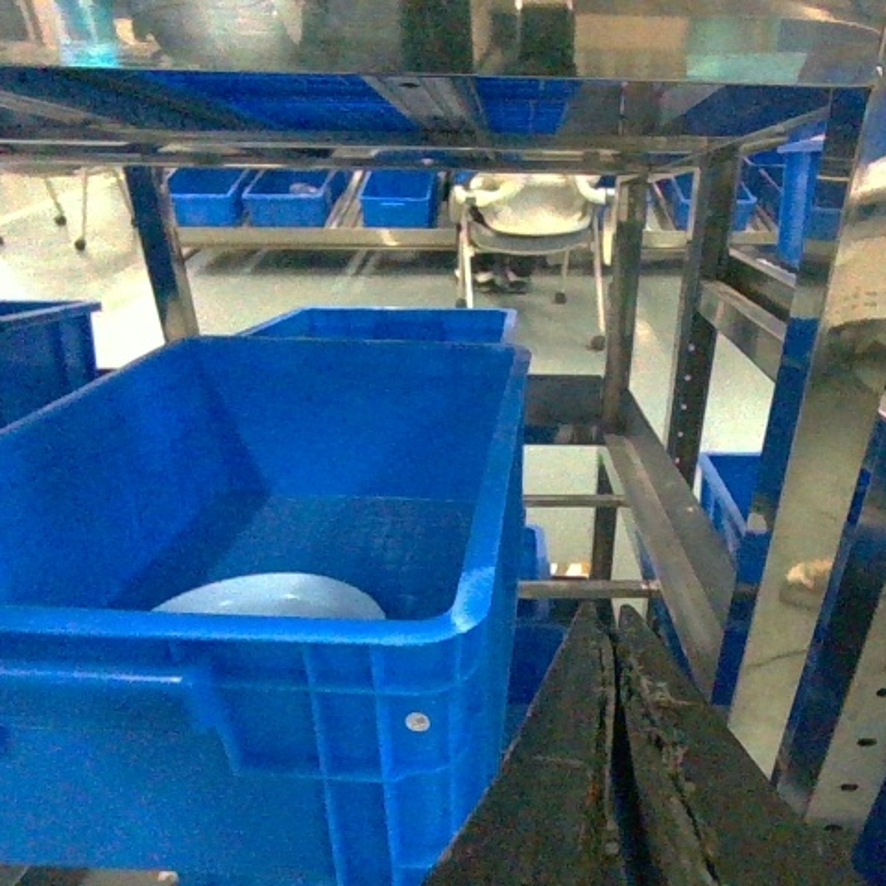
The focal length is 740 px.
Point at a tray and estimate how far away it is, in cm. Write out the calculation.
Pixel: (275, 595)
Endpoints: (188, 591), (372, 598)
Span in the image = √((372 - 188)² + (598 - 591)²) = 184 px
Physical span ≈ 14.0 cm
Distance = focal length × physical span / span in the image = 740 × 14.0 / 184 = 56.3 cm
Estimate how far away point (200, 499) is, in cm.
71.3
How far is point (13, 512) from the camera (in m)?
0.47
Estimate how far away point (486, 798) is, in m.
0.07
